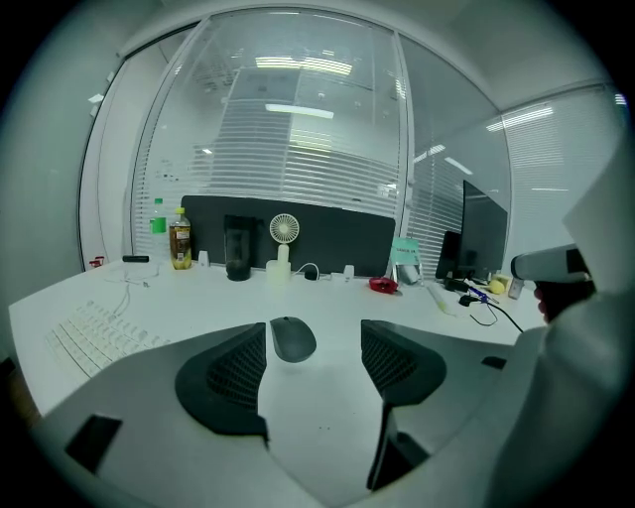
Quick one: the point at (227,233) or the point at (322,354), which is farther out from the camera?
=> the point at (227,233)
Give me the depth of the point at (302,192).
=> 537 mm
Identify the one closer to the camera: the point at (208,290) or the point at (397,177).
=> the point at (208,290)
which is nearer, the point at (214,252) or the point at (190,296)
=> the point at (190,296)
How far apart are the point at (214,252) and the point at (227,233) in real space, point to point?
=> 149 mm
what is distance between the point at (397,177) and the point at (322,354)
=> 687 mm
